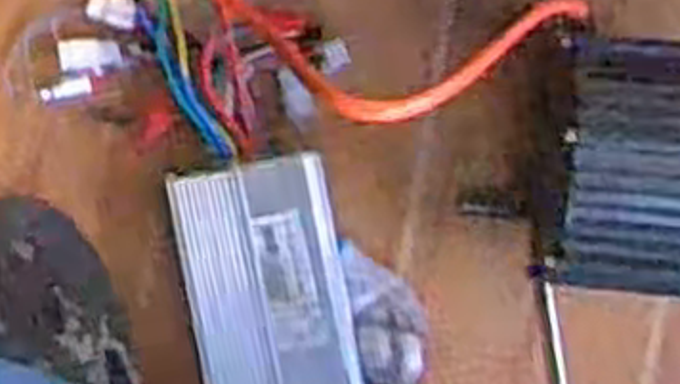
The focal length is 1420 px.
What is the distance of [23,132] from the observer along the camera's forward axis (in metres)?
0.825

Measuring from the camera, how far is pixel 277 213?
785 millimetres

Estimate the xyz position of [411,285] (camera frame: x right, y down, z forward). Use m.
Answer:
(0.040, 0.053, 0.815)

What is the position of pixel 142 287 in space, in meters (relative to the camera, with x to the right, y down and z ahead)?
(-0.116, 0.056, 0.828)

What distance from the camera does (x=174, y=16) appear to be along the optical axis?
802mm

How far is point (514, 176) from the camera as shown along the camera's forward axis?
2.692ft

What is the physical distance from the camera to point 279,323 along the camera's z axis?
2.584 feet

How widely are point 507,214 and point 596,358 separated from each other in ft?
0.313

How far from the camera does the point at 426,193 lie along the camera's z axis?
32.58 inches

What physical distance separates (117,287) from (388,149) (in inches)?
7.00

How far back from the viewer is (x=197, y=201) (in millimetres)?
795

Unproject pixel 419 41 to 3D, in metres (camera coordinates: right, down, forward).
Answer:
(0.046, -0.088, 0.828)

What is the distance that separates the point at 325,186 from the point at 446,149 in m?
0.075

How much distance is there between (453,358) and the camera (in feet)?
2.775

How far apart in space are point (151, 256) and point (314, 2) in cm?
17.6

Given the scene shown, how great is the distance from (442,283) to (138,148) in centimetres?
19.4

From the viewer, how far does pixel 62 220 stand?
81.0 centimetres

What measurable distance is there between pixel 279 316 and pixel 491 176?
0.482ft
